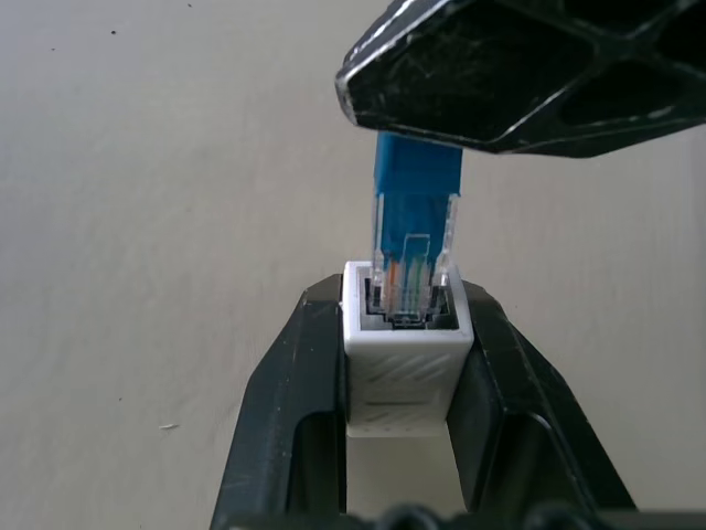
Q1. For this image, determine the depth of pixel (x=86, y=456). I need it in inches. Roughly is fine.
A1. 3 inches

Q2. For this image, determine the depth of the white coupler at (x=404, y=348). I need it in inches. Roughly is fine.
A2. 3 inches

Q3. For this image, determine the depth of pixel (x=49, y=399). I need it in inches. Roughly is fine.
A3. 3 inches

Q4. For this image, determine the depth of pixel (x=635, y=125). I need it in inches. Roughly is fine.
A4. 2 inches

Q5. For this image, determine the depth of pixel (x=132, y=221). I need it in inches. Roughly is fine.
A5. 4 inches

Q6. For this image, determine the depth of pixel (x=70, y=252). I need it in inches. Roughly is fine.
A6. 4 inches

